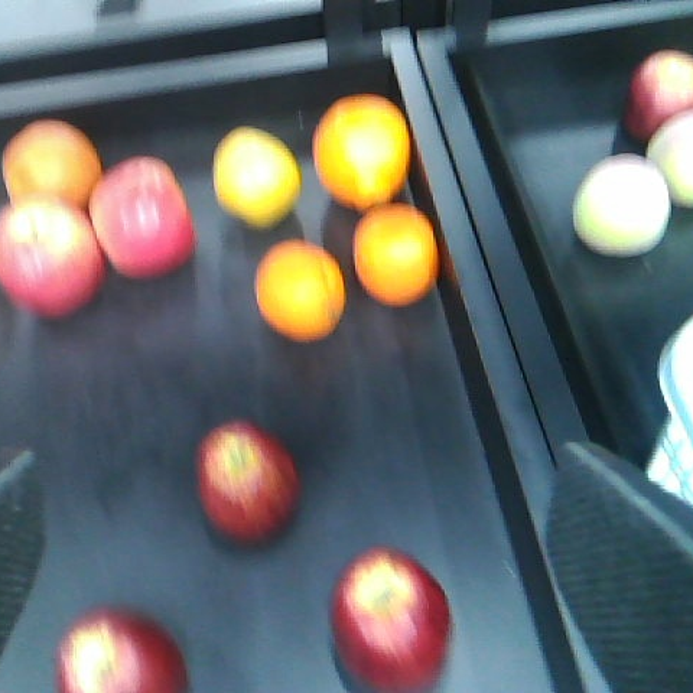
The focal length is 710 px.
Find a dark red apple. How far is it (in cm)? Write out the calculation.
Location: (391, 614)
Edge pixels: (332, 619), (449, 619)
Apparent span = 449 − 332 = 117 px
Real span ≈ 6.7 cm
Depth = focal length × real span ÷ apparent span = 710 × 6.7 ÷ 117 = 40.7 cm
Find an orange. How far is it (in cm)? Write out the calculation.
Location: (298, 277)
Edge pixels: (256, 290), (344, 290)
Apparent span = 344 − 256 = 88 px
Real span ≈ 7.3 cm
Depth = focal length × real span ÷ apparent span = 710 × 7.3 ÷ 88 = 58.9 cm
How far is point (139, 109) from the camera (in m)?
0.768
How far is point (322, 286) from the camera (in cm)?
57.9
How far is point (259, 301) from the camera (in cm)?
64.9
